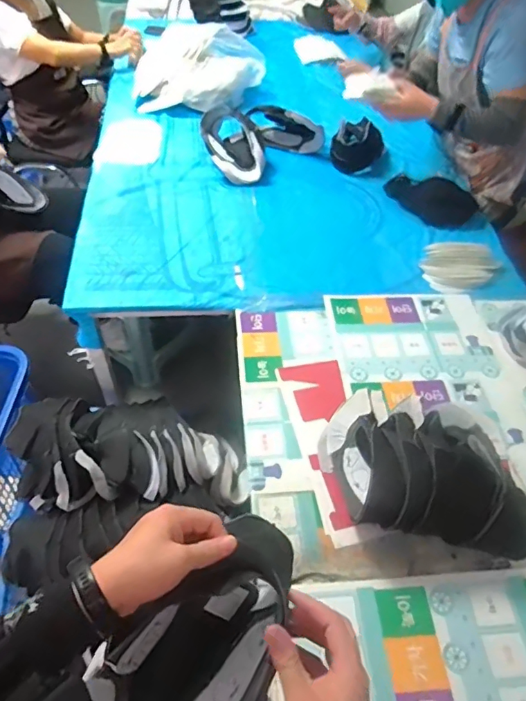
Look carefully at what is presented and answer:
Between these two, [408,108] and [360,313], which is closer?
[360,313]

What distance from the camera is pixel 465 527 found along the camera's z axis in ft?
2.727

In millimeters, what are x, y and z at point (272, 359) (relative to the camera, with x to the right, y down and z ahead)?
(22, 20, 1138)

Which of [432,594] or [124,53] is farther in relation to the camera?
[124,53]

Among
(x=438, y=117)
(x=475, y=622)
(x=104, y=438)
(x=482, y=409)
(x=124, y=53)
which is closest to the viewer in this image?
(x=475, y=622)

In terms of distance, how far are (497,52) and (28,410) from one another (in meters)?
1.543

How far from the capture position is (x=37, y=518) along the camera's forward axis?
48.97 inches

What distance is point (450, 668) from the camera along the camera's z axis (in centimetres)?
77.0

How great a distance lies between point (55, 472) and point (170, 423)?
296 mm

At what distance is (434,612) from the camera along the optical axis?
2.679ft

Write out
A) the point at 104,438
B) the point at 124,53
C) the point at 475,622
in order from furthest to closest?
1. the point at 124,53
2. the point at 104,438
3. the point at 475,622

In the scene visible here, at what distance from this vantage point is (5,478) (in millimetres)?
1496

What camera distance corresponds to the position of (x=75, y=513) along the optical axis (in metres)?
1.223

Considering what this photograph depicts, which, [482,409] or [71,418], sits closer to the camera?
[482,409]

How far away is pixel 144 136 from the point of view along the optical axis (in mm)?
1758

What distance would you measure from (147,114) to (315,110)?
2.206ft

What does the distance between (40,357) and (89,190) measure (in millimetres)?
737

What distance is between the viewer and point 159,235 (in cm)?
139.8

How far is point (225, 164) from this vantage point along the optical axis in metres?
1.585

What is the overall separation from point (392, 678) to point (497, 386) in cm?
65.7

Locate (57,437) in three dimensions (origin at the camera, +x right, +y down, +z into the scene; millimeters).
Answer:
(-496, 210, 1195)

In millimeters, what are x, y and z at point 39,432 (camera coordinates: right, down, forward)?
(-552, 202, 1219)

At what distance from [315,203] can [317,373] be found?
2.138ft
